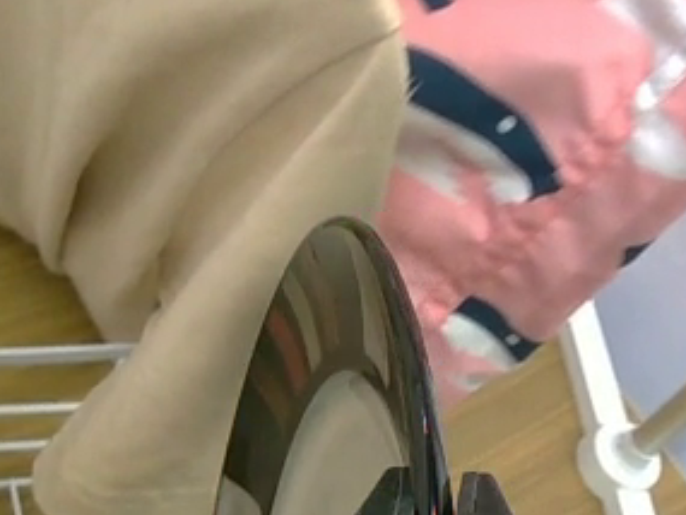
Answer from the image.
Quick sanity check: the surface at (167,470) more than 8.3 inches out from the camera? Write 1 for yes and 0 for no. 1
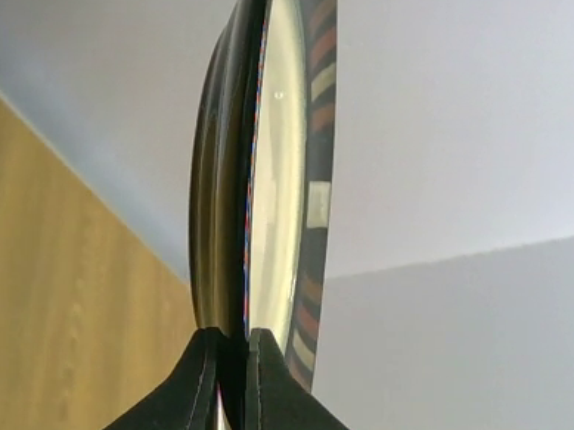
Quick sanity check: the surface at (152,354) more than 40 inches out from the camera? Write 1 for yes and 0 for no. 0
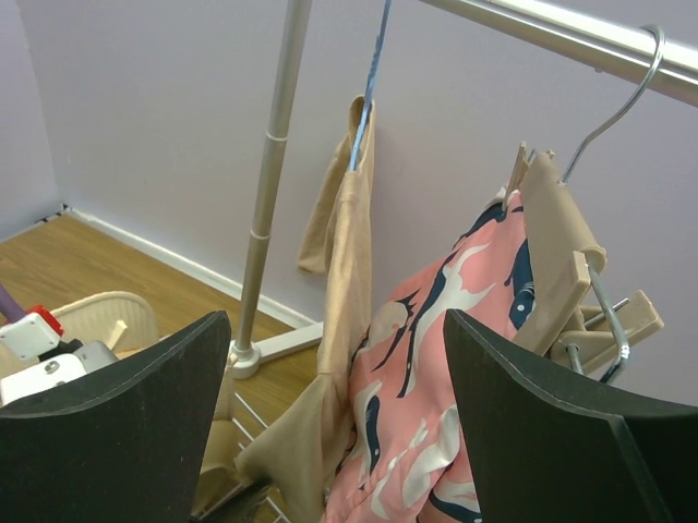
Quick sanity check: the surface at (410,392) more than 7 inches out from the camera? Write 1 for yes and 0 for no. 1
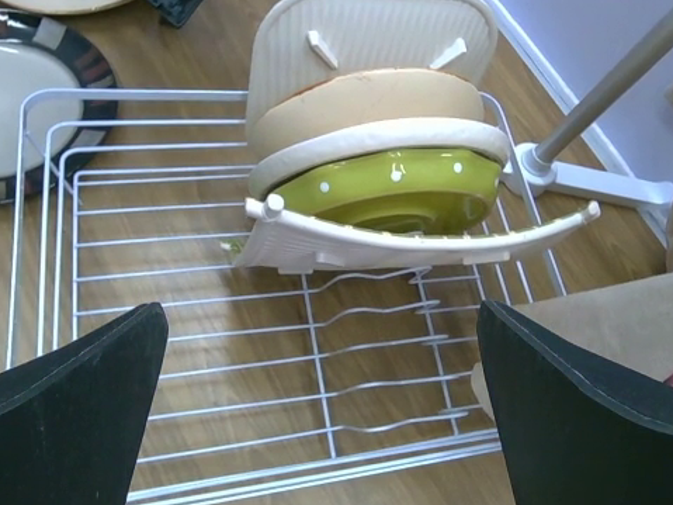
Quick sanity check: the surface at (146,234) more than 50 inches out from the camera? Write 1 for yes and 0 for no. 0
